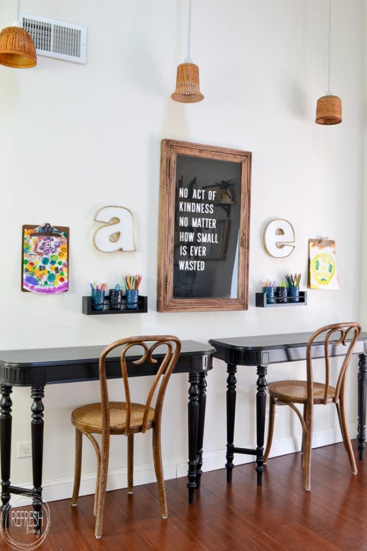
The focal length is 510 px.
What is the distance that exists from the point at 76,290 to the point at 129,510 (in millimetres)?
1209

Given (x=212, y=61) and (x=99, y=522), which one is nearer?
(x=99, y=522)

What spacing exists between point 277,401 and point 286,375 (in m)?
0.40

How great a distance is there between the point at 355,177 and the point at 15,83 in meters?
2.60

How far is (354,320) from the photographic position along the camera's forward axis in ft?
13.2

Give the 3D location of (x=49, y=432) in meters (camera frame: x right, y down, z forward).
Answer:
(-0.73, 0.86, 2.78)

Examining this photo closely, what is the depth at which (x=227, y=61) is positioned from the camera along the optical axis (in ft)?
11.1

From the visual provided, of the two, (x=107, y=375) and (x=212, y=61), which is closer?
(x=107, y=375)

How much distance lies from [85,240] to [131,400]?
38.8 inches

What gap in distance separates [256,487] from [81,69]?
2615 mm

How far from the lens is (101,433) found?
2.45 metres

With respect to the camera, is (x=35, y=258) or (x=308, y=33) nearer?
(x=35, y=258)

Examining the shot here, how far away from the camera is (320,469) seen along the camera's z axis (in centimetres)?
331

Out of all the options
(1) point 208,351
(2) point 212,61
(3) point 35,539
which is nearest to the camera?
(3) point 35,539

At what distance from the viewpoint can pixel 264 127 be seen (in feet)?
11.6

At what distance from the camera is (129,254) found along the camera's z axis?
9.93ft

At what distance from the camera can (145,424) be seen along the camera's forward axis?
2.50 metres

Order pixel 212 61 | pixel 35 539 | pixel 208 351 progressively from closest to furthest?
pixel 35 539, pixel 208 351, pixel 212 61

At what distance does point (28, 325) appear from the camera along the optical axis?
274 centimetres

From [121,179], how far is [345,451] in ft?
8.10

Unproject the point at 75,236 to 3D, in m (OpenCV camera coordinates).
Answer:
(-0.61, -0.22, 2.87)

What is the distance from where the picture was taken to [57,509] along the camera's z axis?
266cm

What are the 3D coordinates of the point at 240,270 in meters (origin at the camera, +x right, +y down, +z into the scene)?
(0.38, -0.04, 3.38)
